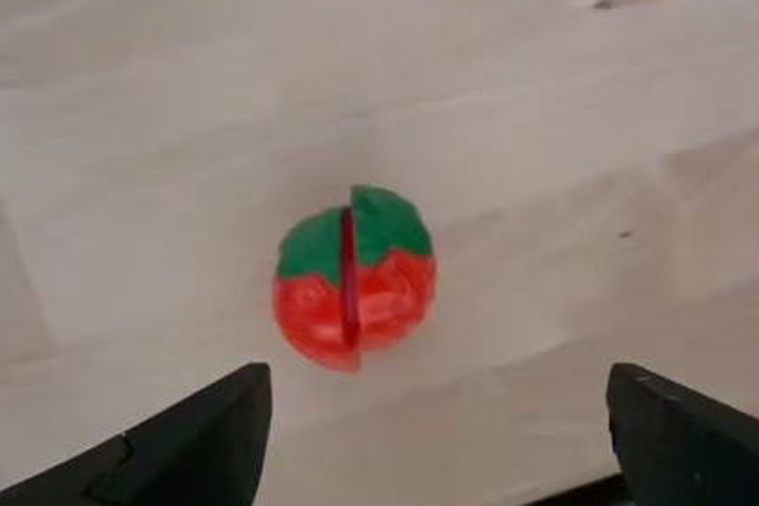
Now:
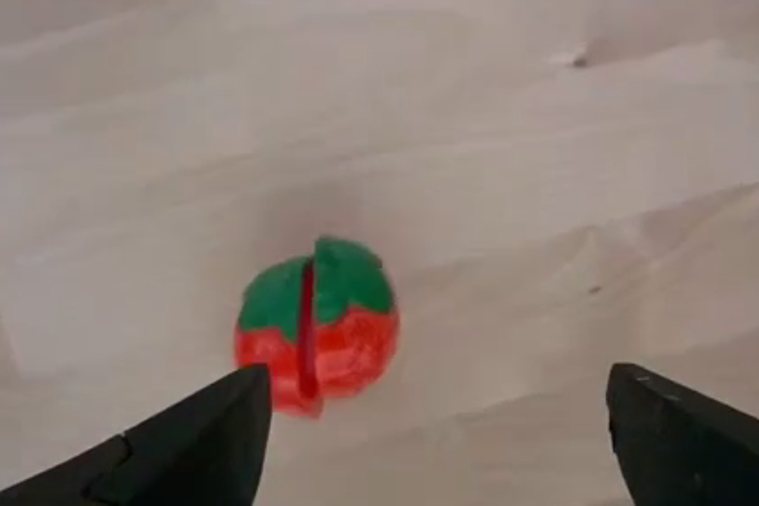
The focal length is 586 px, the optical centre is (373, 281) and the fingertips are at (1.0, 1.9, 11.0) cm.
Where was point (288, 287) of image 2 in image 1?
[327, 234]
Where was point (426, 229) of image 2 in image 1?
[456, 179]
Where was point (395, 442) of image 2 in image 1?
[434, 394]
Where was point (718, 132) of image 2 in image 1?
[744, 68]
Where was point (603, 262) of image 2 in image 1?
[631, 205]
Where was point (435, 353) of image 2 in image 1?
[470, 304]
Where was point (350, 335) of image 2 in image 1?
[392, 277]
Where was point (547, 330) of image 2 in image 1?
[578, 277]
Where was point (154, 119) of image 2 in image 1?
[174, 82]
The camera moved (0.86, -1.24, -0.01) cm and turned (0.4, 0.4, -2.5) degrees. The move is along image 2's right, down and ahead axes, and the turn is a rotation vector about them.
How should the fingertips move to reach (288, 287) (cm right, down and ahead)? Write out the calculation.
Same point in image 1: (327, 234)
Lens distortion: small
Corrected for the turn = (327, 234) rotated by (-0.4, -0.4, 2.5) degrees = (325, 236)
Parallax in y = 236 − 287 = -51 px
Pixels from centre = 236 − 281 = -45 px
Depth = (focal length × move down − pixels from centre × move ahead) ÷ parallax = (586 × (-1.24) − (-45) × (-0.01)) ÷ (-51) = (-726.64 − 0.45) ÷ (-51) = -727.09 ÷ (-51) = 14.3 cm
Right of the camera = (x − centre x) × depth ÷ focal length = (288 − 373) × 14.3 ÷ 586 = -2.1 cm
Down from the camera = (y − centre y) × depth ÷ focal length = (287 − 281) × 14.3 ÷ 586 = 0.1 cm
From the fingertips = (right, down, depth) − fingertips = (-2.1, 0.1, 14.3) − (1.0, 1.9, 11.0) = (-3.1, -1.8, 3.3) cm
Would the fingertips close on that exact spot? no
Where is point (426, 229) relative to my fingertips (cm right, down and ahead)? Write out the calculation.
Same point in image 1: (456, 179)
Lens distortion: small
Corrected for the turn = (456, 179) rotated by (-0.4, -0.4, 2.5) degrees = (456, 187)
Parallax in y = 187 − 229 = -42 px
Pixels from centre = 187 − 281 = -94 px
Depth = (focal length × move down − pixels from centre × move ahead) ÷ parallax = (586 × (-1.24) − (-94) × (-0.01)) ÷ (-42) = (-726.64 − 0.94) ÷ (-42) = -727.58 ÷ (-42) = 17.3 cm
Right of the camera = (x − centre x) × depth ÷ focal length = (426 − 373) × 17.3 ÷ 586 = 1.6 cm
Down from the camera = (y − centre y) × depth ÷ focal length = (229 − 281) × 17.3 ÷ 586 = -1.5 cm
From the fingertips = (right, down, depth) − fingertips = (1.6, -1.5, 17.3) − (1.0, 1.9, 11.0) = (0.6, -3.4, 6.3) cm
Would the fingertips close on that exact spot? no
